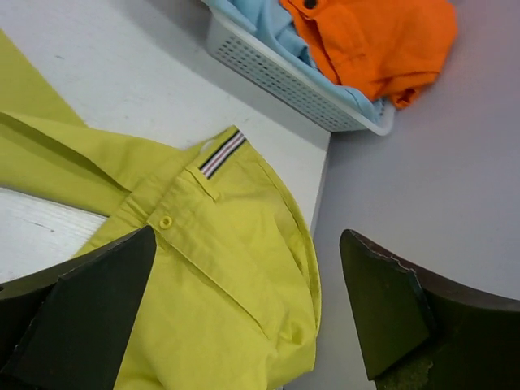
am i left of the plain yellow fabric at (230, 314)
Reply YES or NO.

NO

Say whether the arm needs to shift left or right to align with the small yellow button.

Left

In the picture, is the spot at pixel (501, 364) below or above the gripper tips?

Below

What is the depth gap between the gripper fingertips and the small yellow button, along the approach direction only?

4.6 inches

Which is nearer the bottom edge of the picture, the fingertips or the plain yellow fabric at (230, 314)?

The plain yellow fabric at (230, 314)

